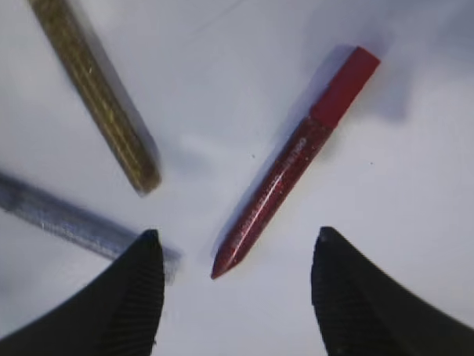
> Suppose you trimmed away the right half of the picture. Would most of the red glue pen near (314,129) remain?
No.
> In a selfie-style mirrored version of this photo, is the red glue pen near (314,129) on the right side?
No.
